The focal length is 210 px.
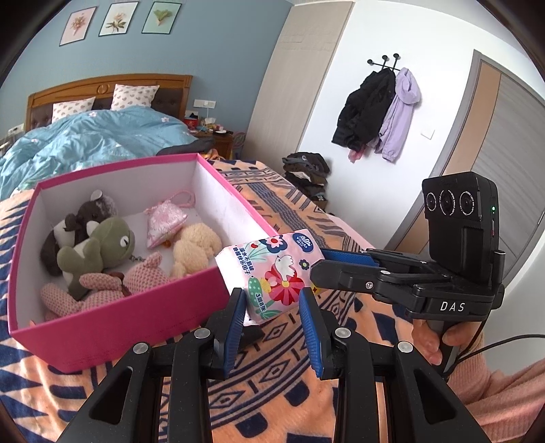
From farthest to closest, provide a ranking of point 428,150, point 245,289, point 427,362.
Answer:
point 428,150 → point 245,289 → point 427,362

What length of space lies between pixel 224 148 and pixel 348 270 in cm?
201.7

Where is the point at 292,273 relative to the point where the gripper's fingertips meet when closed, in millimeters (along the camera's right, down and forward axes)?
(13, -13, 3)

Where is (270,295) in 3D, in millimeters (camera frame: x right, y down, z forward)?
(-1, 33, 122)

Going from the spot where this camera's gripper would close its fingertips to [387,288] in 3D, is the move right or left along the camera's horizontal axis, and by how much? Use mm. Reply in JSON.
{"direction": "right", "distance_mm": 73}

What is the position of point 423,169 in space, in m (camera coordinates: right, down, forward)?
(0.951, -0.448, 1.032)

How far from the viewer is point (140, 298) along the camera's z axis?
0.122 meters

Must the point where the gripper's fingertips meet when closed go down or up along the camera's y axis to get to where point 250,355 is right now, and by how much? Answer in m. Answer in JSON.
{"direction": "down", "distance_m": 0.095}

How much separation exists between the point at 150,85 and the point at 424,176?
7.471ft

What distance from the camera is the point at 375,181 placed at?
4.340 ft

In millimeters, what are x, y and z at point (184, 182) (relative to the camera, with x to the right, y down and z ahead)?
(-156, -101, 337)

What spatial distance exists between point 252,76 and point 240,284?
7.970 feet

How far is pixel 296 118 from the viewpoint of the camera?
1691 millimetres

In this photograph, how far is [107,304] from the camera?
0.342 ft

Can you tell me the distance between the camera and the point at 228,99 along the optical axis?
1.834m

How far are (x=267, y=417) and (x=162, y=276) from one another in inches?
7.22

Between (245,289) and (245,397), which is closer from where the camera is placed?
(245,289)

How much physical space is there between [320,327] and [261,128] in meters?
2.333

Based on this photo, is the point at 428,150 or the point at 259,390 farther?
the point at 428,150

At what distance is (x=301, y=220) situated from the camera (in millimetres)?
461

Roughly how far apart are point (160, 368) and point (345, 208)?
1.655 meters

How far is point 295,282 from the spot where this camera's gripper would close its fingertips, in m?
0.017

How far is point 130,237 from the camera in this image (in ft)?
0.734

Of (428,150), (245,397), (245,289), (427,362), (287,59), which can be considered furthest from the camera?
(287,59)

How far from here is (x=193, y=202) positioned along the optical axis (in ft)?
1.190

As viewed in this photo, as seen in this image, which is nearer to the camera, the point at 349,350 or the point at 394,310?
the point at 349,350

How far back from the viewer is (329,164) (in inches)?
62.21
